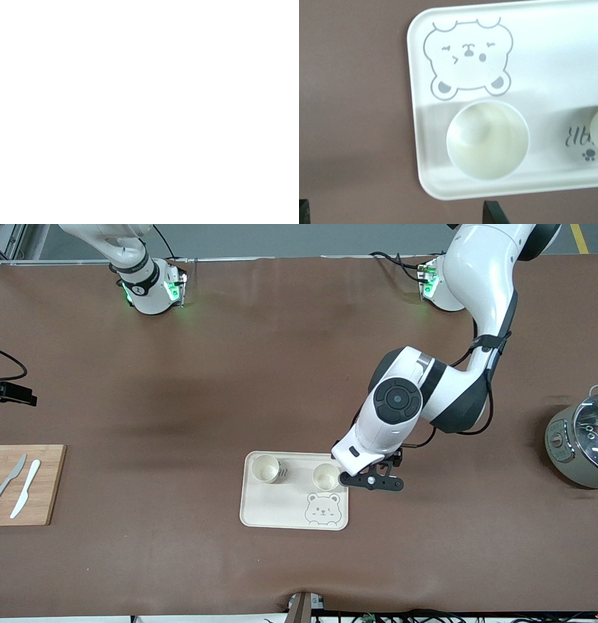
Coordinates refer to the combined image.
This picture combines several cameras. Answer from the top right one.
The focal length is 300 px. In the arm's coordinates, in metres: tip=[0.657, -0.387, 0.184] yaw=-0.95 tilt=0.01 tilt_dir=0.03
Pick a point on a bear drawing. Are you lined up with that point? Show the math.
Bear drawing: pixel (467, 58)
Spot straight below the gripper: (404, 144)
Offset right in the image ≈ 0.074 m
Offset up in the image ≈ 0.101 m
Image right, in the arm's axes = (cos(yaw), sin(yaw)) = (cos(-0.95), sin(-0.95)) = (0.582, -0.813)
Image up, in the arm's axes = (-sin(yaw), cos(yaw)) = (0.813, 0.582)
Move = offset right · image right + offset up · image up = 0.074 · (0.582, -0.813) + 0.101 · (0.813, 0.582) = (0.125, -0.001) m
Target = tip + move = (0.657, -0.387) + (0.125, -0.001) = (0.782, -0.388) m
Length of the move = √(0.125² + (-0.001)²) = 0.125 m
Lined up (within 0.02 m)? 0.125 ≥ 0.02, so no
